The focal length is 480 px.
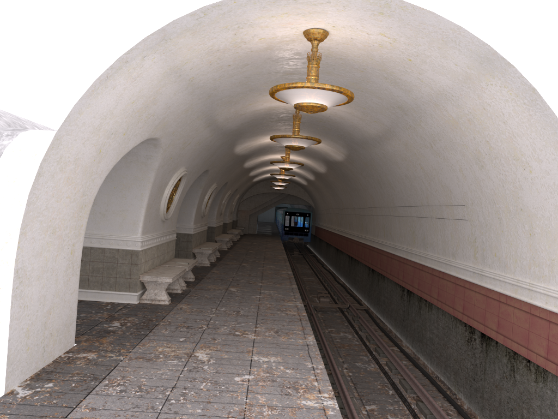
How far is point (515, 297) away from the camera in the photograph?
20.4ft

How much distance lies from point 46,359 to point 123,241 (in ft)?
12.1

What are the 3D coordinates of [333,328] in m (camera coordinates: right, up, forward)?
(1.46, -3.16, 12.87)

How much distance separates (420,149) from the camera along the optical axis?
8.35m

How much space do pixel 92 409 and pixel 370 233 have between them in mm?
12061

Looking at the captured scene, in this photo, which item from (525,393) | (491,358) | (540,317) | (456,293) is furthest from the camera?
(456,293)

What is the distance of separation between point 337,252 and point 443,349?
1454 centimetres

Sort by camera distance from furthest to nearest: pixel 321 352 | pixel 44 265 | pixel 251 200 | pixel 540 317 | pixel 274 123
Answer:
pixel 251 200 → pixel 274 123 → pixel 321 352 → pixel 540 317 → pixel 44 265

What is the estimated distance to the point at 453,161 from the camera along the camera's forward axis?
24.3 ft

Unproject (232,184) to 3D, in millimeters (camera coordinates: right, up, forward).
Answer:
(-2062, 1135, 21638)

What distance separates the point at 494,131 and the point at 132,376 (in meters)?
4.99

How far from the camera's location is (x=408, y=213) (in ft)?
35.8

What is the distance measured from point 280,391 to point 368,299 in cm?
1105

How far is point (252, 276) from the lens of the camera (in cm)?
1343

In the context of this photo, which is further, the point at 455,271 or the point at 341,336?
the point at 341,336

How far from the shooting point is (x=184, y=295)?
9.94 meters

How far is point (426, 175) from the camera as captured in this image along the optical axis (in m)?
8.87

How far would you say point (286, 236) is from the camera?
35378 millimetres

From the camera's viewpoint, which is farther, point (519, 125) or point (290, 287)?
point (290, 287)

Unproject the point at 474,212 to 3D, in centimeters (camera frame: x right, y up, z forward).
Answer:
(299, -5, 737)

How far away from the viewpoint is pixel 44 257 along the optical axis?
5.07 meters

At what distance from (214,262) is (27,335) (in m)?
11.2

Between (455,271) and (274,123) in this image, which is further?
(274,123)
